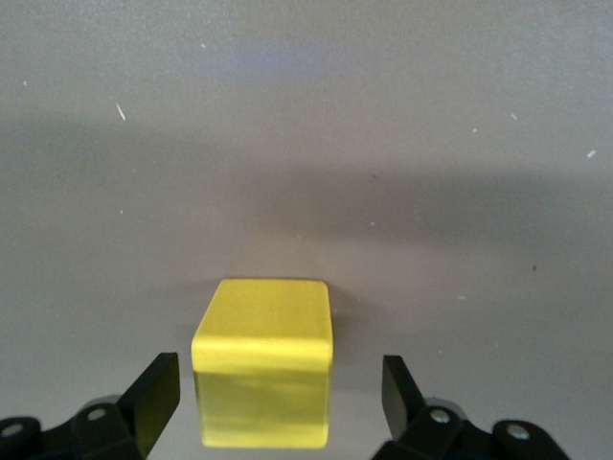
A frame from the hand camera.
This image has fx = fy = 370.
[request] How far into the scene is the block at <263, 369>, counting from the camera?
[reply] 12.5 cm
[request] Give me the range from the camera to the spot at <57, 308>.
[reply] 17.9 cm
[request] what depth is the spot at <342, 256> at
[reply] 16.5 cm
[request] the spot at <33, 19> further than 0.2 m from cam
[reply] No
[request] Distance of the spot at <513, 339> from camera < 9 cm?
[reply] No
